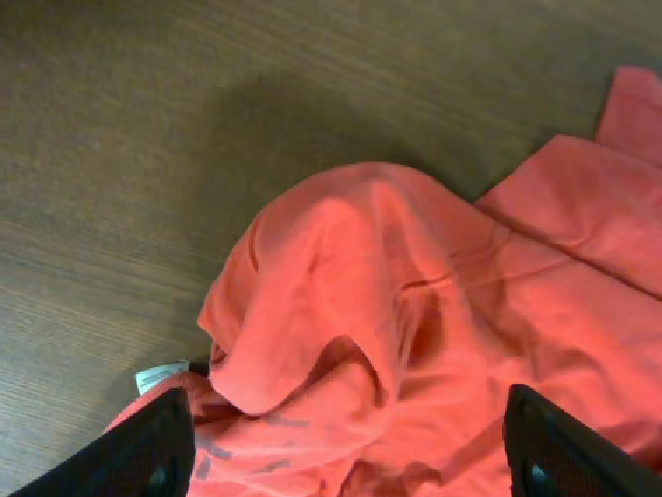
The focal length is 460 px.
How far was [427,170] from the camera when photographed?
0.284 m

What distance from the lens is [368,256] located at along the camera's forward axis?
194 mm

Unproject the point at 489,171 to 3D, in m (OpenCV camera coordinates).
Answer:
(0.102, -0.049, 0.287)

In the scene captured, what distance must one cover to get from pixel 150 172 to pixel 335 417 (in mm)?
175

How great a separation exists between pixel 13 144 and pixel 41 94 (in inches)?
1.30

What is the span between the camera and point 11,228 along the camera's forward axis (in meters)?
0.265

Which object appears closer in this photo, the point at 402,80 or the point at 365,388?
the point at 365,388

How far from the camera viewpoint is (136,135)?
272 mm

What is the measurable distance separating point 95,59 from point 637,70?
347mm

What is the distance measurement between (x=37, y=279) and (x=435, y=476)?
0.847 ft

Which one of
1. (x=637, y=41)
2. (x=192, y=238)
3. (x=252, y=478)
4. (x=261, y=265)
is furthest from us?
(x=637, y=41)

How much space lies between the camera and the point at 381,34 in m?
0.285

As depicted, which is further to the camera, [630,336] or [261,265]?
[630,336]

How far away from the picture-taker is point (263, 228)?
0.639ft

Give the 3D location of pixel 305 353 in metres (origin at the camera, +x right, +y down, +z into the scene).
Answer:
(-0.011, 0.046, 0.199)

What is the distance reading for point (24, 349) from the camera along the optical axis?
0.863 ft

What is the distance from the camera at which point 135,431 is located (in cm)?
7.4

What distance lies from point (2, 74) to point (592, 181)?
366mm

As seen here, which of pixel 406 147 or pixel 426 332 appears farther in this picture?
pixel 406 147

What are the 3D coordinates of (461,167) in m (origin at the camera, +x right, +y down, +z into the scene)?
(0.083, -0.052, 0.286)

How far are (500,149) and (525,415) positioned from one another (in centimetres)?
23.7

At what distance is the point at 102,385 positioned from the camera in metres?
0.266

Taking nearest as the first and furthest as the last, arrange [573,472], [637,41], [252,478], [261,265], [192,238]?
[573,472] < [261,265] < [252,478] < [192,238] < [637,41]
